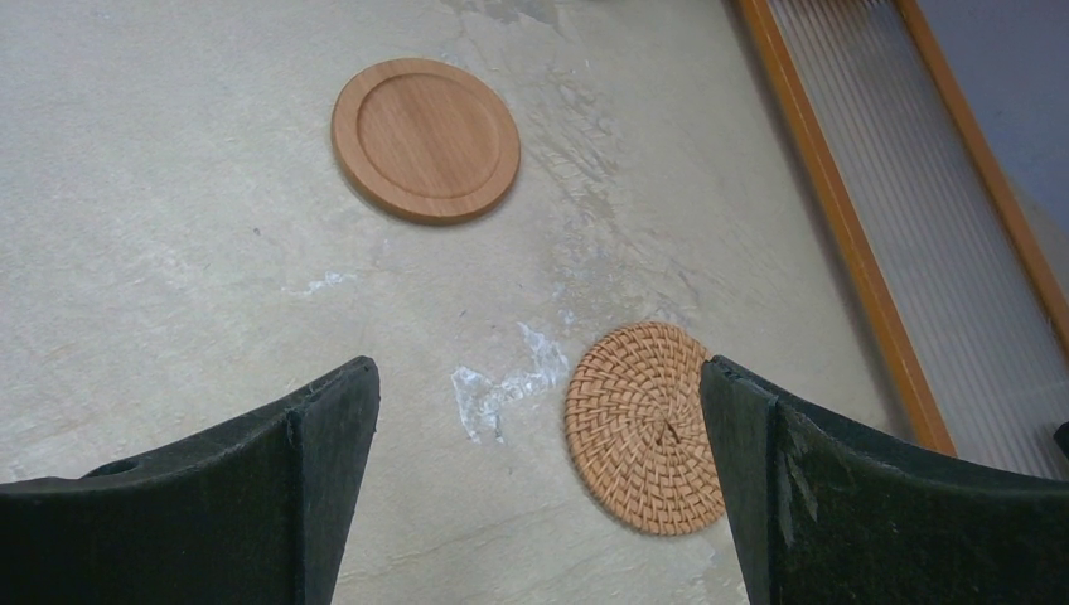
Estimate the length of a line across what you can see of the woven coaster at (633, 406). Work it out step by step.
Real size ≈ 9.6 cm
Edge pixels: (631, 325), (650, 532)
Size in the image = sqrt((650 - 631)^2 + (532 - 325)^2) = 208 px
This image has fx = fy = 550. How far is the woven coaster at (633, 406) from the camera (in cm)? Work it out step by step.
Distance = focal length * real size / size in the image = 550 * 9.6 / 208 = 25.4 cm
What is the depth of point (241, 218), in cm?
22.7
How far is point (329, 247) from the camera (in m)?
0.236
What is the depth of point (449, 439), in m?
0.229
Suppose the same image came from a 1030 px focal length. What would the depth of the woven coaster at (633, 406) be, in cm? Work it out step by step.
Distance = focal length * real size / size in the image = 1030 * 9.6 / 208 = 47.5 cm
